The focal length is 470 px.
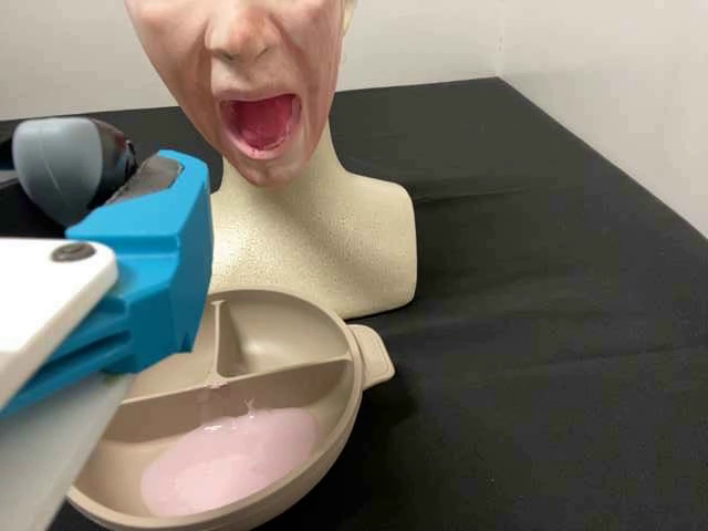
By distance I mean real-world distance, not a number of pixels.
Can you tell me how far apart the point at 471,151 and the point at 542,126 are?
12.7cm

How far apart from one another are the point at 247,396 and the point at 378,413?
8.4cm

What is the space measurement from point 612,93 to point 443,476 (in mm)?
494

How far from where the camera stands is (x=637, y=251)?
418mm

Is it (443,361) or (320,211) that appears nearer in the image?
(443,361)

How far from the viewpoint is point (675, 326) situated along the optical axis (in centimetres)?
34.3

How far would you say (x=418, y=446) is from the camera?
28.5cm

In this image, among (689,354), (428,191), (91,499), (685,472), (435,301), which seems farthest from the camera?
(428,191)

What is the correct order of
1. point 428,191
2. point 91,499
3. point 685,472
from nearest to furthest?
point 91,499, point 685,472, point 428,191

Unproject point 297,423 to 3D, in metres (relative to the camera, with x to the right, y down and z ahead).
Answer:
(-0.039, 0.102, 0.294)

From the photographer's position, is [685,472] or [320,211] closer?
[685,472]

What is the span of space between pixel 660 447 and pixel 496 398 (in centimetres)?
9.1

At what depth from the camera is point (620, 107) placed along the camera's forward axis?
546 mm

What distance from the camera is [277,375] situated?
287 mm

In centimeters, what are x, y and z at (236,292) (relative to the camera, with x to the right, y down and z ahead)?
(-9.1, 2.5, 34.5)

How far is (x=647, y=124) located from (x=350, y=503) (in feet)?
1.557

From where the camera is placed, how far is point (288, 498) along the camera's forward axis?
9.08 inches

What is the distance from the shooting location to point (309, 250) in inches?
14.71

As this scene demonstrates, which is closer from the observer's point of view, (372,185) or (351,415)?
(351,415)

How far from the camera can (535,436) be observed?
28.3 cm

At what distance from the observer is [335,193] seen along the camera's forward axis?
379 mm

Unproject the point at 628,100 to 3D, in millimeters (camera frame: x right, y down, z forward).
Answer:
(295, -175, 532)

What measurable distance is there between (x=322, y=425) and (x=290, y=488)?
66mm
